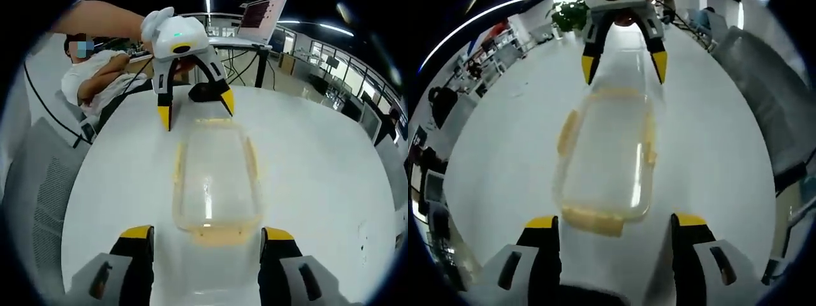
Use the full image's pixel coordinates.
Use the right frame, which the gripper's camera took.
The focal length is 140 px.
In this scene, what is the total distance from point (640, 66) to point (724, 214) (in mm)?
306

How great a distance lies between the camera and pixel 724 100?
0.590 ft

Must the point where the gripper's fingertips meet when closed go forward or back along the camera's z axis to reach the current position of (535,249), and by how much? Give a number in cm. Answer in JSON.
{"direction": "back", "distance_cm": 7.2}

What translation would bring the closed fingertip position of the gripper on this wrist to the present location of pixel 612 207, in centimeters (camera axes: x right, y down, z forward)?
(-0.1, 0.5, 0.7)

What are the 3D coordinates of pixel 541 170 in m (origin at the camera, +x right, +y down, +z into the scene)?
(-0.100, 0.023, 0.163)

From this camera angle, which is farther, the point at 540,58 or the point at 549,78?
the point at 540,58

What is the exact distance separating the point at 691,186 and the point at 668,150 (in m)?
0.051

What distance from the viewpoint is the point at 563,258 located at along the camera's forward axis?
0.356 feet

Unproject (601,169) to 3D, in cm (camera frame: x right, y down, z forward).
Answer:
(-1.6, 1.8, 15.2)

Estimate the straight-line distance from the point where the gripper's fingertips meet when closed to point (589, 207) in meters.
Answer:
0.027

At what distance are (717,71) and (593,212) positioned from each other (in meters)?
0.417

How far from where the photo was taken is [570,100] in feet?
0.725

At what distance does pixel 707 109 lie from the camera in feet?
0.573

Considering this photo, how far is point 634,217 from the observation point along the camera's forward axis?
12.4 centimetres

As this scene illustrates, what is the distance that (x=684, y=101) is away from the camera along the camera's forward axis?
186 mm

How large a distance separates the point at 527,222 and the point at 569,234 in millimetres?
65

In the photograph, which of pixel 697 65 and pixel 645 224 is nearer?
pixel 645 224

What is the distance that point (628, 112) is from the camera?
0.611 feet

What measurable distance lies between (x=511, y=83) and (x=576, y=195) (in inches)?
22.04

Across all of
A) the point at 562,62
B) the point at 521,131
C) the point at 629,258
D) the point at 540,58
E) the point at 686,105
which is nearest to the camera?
the point at 629,258

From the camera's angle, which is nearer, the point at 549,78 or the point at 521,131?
the point at 521,131

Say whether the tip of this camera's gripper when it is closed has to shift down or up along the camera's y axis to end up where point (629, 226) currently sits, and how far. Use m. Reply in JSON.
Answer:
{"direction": "down", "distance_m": 0.022}

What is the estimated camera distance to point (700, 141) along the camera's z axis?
0.151 metres

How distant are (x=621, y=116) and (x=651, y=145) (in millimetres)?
60

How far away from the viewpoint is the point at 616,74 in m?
0.242

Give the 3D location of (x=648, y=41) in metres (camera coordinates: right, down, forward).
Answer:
(0.046, -0.160, 0.140)

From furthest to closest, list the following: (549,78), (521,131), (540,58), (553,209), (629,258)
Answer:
(540,58)
(549,78)
(521,131)
(553,209)
(629,258)
